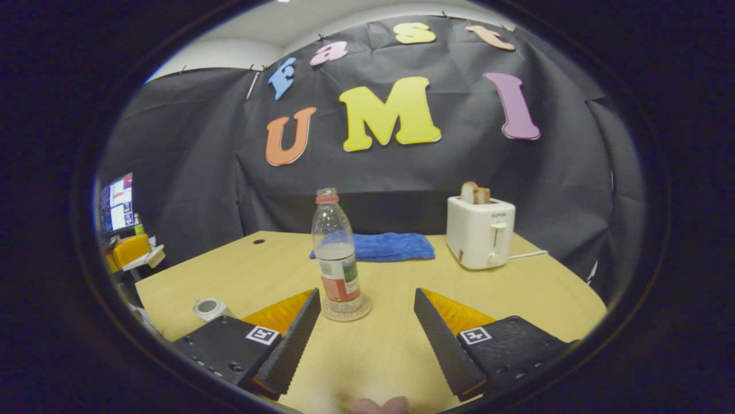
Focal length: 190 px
the spot at (328, 363) camera range = 0.179 m
viewer distance to the spot at (347, 88) = 0.602 m
closer one (the spot at (456, 314), the spot at (457, 252)) = the spot at (456, 314)
Distance (the spot at (457, 252), the spot at (347, 88)) = 0.811 m
farther item, the spot at (463, 113) vs the spot at (300, 235) = the spot at (300, 235)
viewer distance to the spot at (430, 205) = 0.616 m
